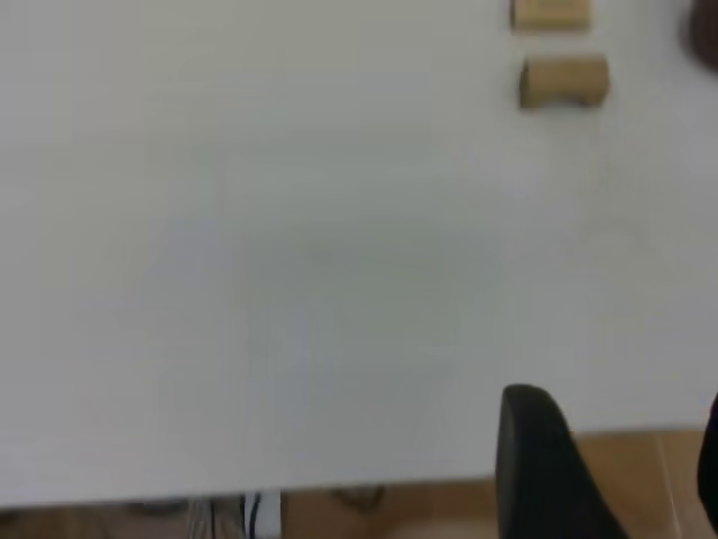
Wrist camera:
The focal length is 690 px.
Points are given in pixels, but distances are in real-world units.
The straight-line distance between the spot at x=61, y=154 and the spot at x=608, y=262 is 17.3 inches.
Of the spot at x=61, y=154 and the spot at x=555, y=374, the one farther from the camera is the spot at x=61, y=154.
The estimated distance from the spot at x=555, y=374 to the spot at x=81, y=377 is 13.1 inches.
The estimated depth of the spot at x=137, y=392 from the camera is 19.1 inches.
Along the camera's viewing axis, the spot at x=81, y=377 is 19.3 inches out.
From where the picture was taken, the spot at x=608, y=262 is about 20.2 inches away.
